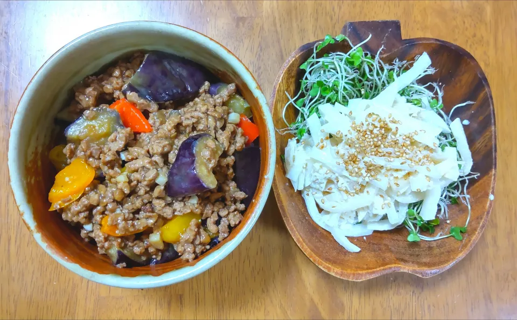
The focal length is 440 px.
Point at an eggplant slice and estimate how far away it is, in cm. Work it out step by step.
Location: (166, 78)
Endpoints: (122, 88), (206, 75)
Span in the image = sqrt((206 - 122)**2 + (88 - 75)**2) = 85 px
True span ~ 5.3 cm
Distance from the camera = focal length * true span / span in the image = 440 * 5.3 / 85 = 27.4 cm
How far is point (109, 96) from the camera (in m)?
0.277
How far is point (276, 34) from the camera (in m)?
0.373
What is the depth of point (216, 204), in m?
0.272
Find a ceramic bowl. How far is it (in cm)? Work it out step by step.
Location: (55, 99)
Endpoints: (53, 256), (187, 29)
Span in the image = sqrt((187 - 53)**2 + (256 - 29)**2) = 264 px
True span ~ 15.2 cm
Distance from the camera = focal length * true span / span in the image = 440 * 15.2 / 264 = 25.3 cm
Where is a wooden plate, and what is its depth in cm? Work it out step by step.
Location: (395, 240)
Endpoints: (367, 277), (425, 38)
Span in the image = sqrt((425 - 367)**2 + (277 - 38)**2) = 246 px
True span ~ 19.3 cm
Distance from the camera = focal length * true span / span in the image = 440 * 19.3 / 246 = 34.5 cm
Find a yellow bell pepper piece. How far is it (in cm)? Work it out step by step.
Location: (71, 180)
Endpoints: (48, 200), (89, 165)
Span in the image = sqrt((89 - 48)**2 + (200 - 165)**2) = 54 px
True span ~ 3.2 cm
Distance from the camera = focal length * true span / span in the image = 440 * 3.2 / 54 = 26.1 cm
